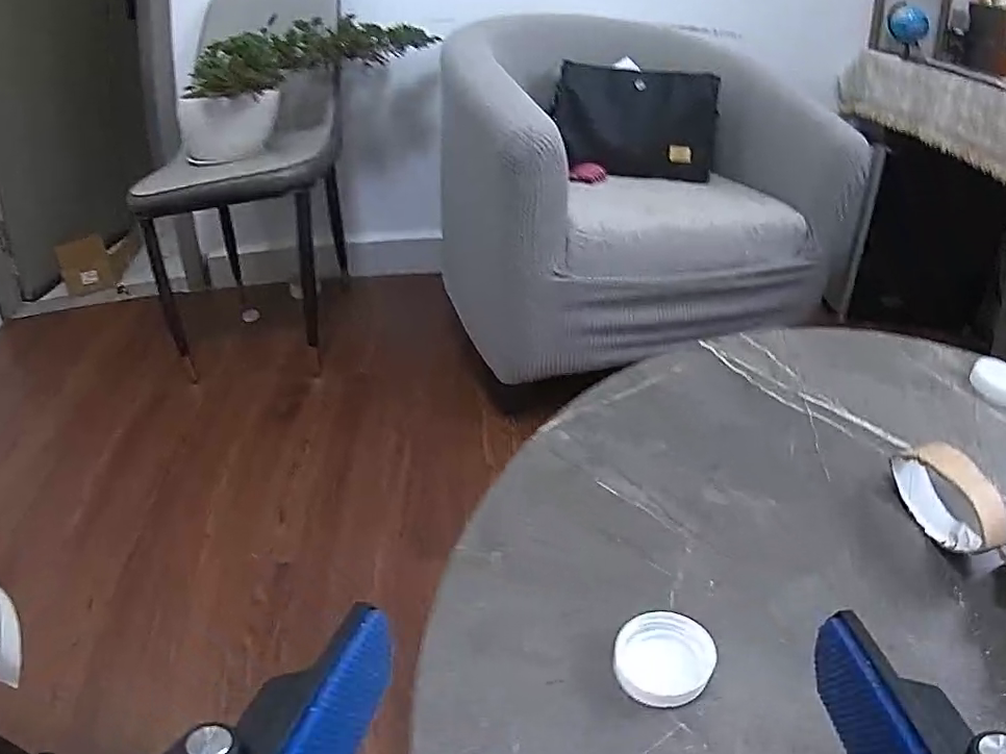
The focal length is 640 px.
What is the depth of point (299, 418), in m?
1.11
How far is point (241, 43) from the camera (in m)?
0.87
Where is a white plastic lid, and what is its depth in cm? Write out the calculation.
Location: (665, 654)
Edges: (614, 659), (717, 659)
Size in pixels = 717 - 614 = 103 px
Actual size: about 3.2 cm
Depth = focal length * actual size / size in pixels = 640 * 3.2 / 103 = 19.9 cm
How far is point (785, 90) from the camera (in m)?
1.08
